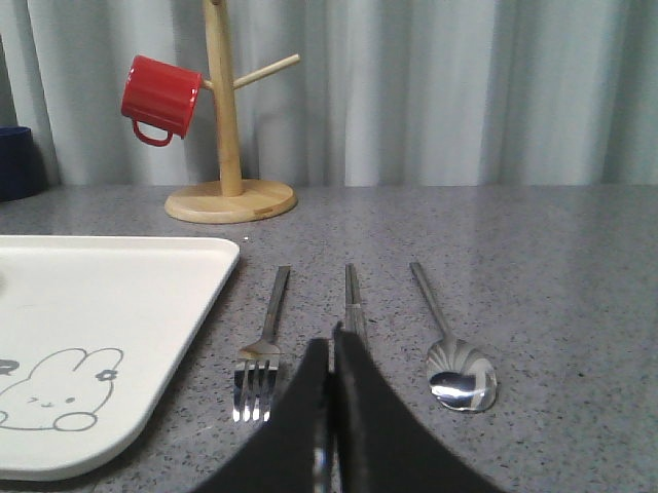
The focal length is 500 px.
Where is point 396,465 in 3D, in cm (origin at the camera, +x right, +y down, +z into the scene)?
(0.9, 3.0, 6.6)

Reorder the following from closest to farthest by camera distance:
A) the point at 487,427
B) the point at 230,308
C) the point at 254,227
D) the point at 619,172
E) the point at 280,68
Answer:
1. the point at 487,427
2. the point at 230,308
3. the point at 254,227
4. the point at 280,68
5. the point at 619,172

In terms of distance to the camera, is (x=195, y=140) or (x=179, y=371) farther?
(x=195, y=140)

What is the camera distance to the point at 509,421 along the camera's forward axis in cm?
25.1

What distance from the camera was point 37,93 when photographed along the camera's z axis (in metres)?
0.661

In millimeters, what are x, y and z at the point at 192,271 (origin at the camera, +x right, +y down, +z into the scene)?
(-109, 30, 415)

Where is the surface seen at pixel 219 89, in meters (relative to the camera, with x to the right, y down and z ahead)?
(-0.113, -0.154, 0.541)

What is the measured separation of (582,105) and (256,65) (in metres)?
0.404

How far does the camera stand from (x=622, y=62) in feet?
2.011

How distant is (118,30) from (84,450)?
557mm

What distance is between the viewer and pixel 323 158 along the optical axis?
674mm

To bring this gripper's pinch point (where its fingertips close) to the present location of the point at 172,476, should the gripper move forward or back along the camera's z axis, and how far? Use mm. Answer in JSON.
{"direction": "forward", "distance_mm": 104}

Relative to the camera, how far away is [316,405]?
0.083m

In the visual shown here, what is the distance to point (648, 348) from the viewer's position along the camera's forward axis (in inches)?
12.14

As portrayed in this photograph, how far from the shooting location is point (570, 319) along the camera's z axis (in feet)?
1.118

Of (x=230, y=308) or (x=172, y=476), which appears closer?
(x=172, y=476)

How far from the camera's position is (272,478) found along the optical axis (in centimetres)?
6.4

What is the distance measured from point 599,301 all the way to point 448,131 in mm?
337

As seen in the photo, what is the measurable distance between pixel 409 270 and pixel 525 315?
0.101m

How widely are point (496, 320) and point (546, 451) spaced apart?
0.116 meters

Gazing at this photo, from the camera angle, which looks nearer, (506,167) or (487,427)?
(487,427)

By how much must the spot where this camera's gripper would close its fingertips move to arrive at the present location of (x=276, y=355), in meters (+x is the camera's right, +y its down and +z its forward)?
(-0.030, 0.034, 0.160)

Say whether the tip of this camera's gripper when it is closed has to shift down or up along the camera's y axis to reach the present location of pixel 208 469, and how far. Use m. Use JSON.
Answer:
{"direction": "down", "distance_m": 0.071}

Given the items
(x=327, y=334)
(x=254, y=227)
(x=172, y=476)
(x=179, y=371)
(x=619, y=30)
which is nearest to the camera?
(x=172, y=476)

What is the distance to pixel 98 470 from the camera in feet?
0.733

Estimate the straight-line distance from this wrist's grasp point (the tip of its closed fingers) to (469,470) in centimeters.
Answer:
5.4

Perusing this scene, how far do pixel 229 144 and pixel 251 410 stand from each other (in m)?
0.369
